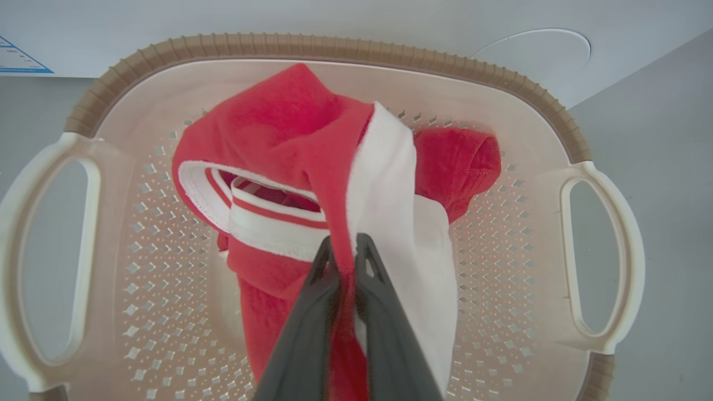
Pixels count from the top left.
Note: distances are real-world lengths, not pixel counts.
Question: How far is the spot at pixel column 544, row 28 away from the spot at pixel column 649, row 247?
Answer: 37.7 cm.

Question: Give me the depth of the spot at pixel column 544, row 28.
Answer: 17.1 cm.

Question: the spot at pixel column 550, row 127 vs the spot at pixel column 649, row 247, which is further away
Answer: The spot at pixel column 649, row 247.

